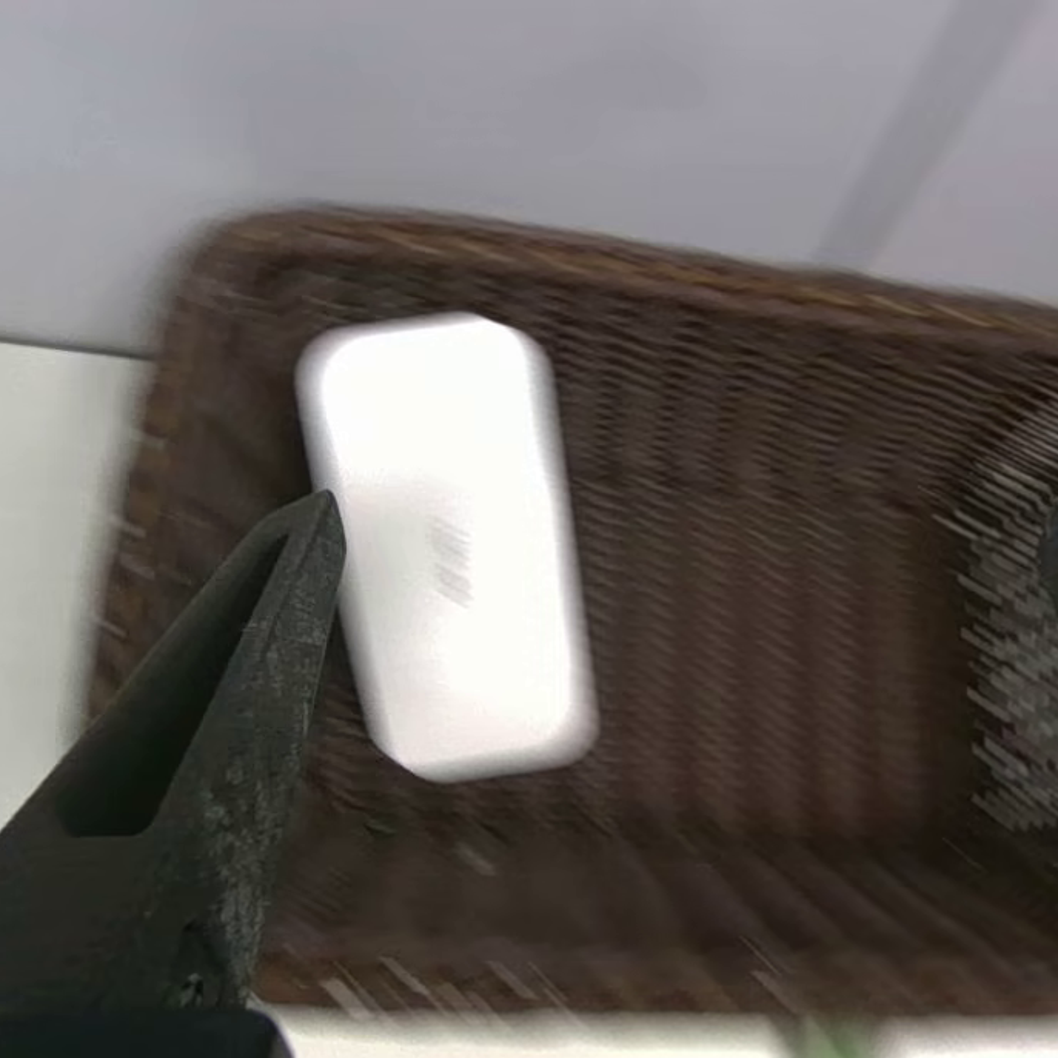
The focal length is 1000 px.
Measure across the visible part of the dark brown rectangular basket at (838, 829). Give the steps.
Physical size ≈ 19.9 cm
Opposite edges: (640, 1010), (660, 250)
Size in the image = √((660 - 640)² + (1010 - 250)²) = 760 px
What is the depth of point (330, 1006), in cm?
22.0
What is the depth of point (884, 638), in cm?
36.1
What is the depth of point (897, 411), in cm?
33.4
